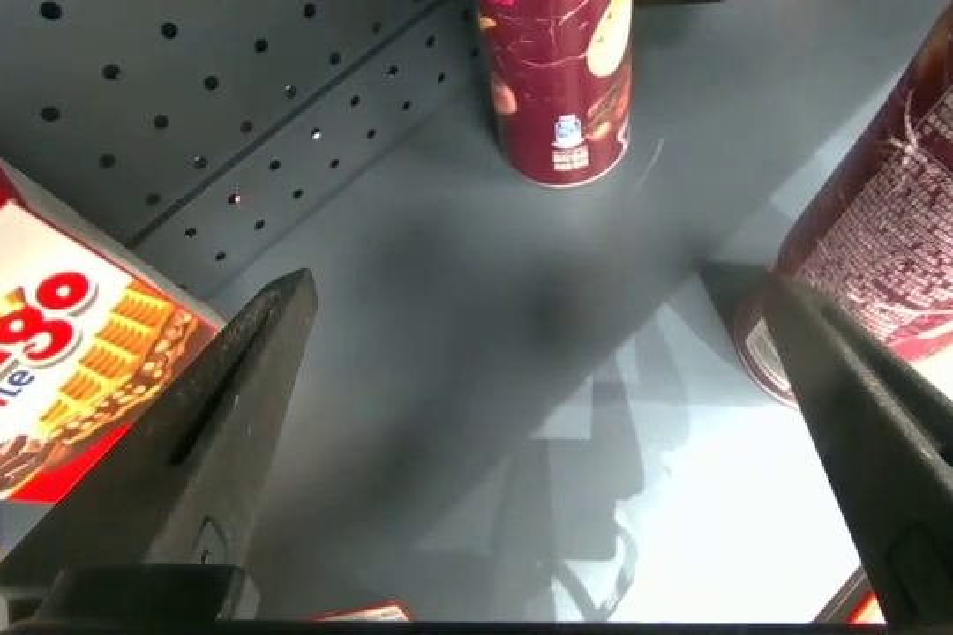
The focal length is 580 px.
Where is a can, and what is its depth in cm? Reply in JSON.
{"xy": [558, 41], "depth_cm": 21.2}
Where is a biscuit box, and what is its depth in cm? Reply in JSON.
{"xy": [67, 332], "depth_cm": 18.8}
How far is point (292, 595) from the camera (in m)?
0.233
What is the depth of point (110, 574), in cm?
6.2
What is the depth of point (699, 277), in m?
0.262
